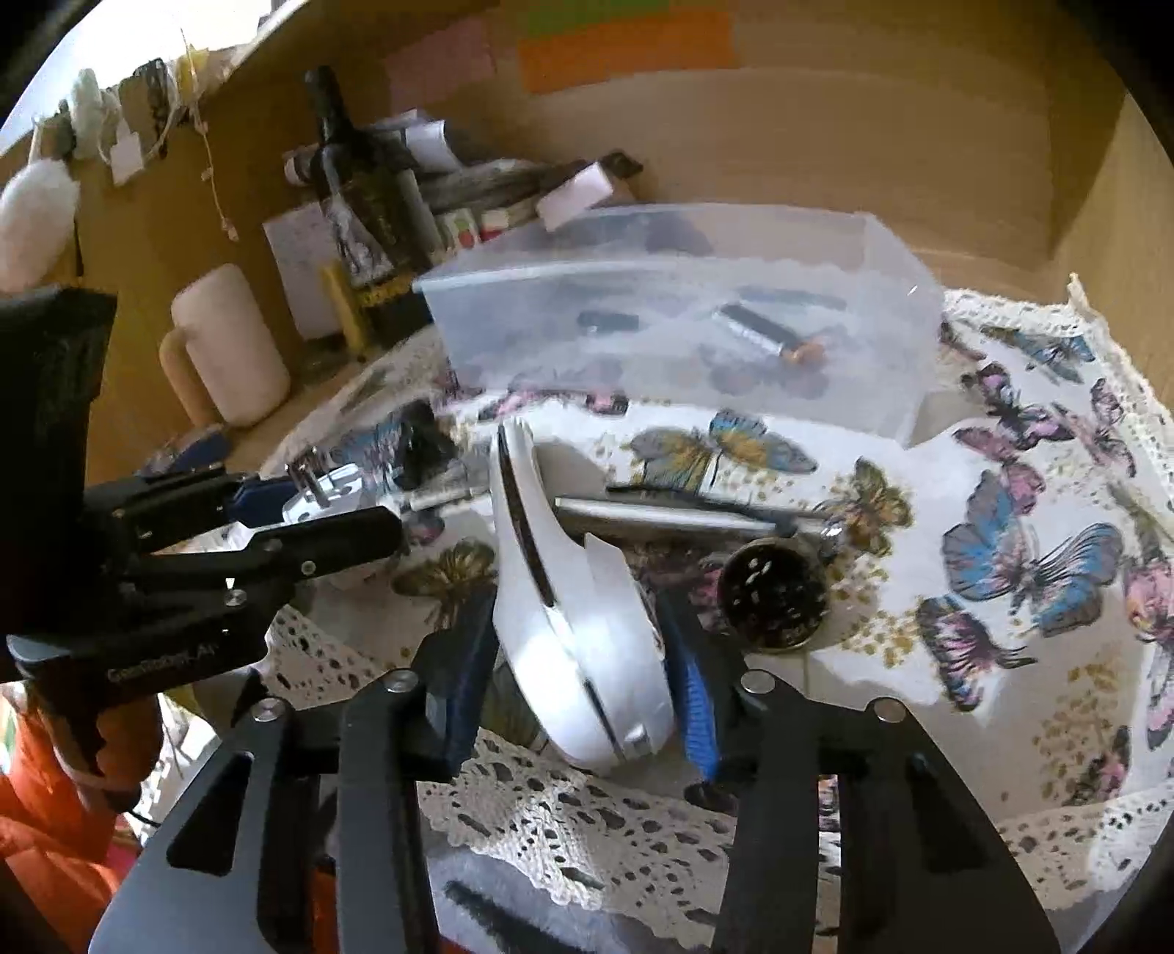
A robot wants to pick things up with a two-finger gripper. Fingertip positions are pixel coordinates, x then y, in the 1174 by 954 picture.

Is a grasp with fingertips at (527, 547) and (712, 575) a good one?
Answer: No

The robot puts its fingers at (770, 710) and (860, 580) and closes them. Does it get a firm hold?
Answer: No

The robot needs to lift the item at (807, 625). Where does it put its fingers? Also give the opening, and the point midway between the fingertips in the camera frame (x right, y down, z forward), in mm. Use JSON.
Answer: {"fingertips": [[665, 556], [880, 666]], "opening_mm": 77, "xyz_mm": [56, 36, 120]}

